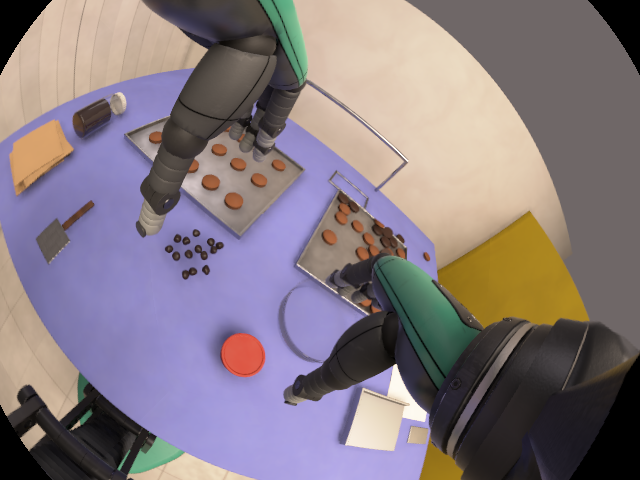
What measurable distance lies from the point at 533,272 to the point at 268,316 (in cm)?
149.3

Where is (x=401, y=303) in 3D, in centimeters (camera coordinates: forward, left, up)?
(9.1, -3.7, -2.9)

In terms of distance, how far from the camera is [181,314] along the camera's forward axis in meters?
0.390

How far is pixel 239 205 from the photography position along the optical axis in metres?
0.614

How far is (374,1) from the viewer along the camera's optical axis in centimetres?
67.5

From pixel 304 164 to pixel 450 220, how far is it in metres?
1.174

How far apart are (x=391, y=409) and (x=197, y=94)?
2.650 ft

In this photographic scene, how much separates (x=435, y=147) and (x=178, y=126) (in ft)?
4.802

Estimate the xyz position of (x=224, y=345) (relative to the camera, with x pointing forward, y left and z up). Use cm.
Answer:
(36.6, 18.9, -20.9)

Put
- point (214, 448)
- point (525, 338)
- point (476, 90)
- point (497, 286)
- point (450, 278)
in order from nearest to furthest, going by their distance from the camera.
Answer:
1. point (525, 338)
2. point (214, 448)
3. point (476, 90)
4. point (497, 286)
5. point (450, 278)

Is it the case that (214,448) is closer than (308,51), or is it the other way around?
(214,448)

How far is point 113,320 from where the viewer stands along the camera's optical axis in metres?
0.284

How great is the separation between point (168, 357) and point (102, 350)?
156mm

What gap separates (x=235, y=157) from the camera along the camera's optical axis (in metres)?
0.731

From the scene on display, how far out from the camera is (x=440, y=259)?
1678 millimetres

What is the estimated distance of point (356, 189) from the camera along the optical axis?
3.668 ft

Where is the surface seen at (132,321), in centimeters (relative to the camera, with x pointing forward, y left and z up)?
(31.2, 39.4, -17.1)

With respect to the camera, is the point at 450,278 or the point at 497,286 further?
the point at 450,278

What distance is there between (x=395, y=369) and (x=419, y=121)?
131.9 centimetres

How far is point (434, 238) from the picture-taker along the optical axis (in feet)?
5.178

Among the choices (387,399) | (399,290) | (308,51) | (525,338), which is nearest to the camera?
(525,338)

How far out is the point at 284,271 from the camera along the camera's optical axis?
0.611m

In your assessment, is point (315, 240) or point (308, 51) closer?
point (315, 240)
